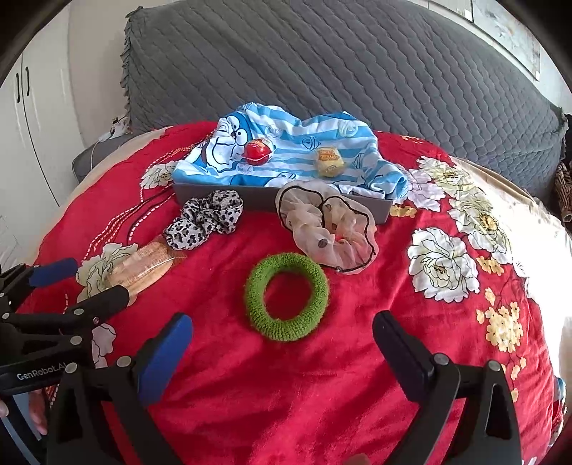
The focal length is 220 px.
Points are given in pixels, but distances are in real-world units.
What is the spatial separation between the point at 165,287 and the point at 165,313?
0.032 m

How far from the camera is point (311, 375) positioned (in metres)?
0.138

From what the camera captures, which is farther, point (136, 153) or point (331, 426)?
point (136, 153)

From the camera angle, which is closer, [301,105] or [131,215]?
[131,215]

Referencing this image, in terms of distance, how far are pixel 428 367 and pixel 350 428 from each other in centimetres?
10.1

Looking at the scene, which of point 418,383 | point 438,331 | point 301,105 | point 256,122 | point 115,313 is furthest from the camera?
point 301,105

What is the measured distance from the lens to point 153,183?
33.0 centimetres

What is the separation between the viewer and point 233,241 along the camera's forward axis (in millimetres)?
245

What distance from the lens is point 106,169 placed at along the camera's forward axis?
0.398m

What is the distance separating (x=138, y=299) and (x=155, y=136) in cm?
55.3

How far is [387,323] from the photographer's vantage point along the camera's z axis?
0.301ft

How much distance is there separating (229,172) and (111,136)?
1.036m

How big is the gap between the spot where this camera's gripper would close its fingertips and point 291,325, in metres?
0.039

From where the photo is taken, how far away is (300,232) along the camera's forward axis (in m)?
0.196

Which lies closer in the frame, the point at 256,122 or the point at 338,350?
the point at 338,350

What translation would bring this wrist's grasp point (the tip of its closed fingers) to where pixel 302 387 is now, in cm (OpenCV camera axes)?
(1.2, 5.8, 0.1)

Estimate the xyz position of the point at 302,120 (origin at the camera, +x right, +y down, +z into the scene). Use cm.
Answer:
(5.6, -39.9, 58.9)

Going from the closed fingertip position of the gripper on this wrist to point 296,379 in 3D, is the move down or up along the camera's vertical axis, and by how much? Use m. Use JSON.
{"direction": "down", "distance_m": 0.055}

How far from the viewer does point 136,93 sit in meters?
0.528

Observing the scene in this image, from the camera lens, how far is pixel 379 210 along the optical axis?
9.59 inches

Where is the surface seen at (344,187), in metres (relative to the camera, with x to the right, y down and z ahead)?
(0.069, -0.072, 0.239)

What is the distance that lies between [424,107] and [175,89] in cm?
82.7

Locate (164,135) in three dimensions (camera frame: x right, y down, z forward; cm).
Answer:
(-33.6, -32.3, 48.9)

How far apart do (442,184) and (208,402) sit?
45.9 cm

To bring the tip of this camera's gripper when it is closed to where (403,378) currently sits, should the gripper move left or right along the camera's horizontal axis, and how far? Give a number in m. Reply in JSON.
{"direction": "right", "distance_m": 0.048}

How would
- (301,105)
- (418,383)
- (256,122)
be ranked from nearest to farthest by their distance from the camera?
1. (418,383)
2. (256,122)
3. (301,105)

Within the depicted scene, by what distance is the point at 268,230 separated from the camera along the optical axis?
0.251 metres
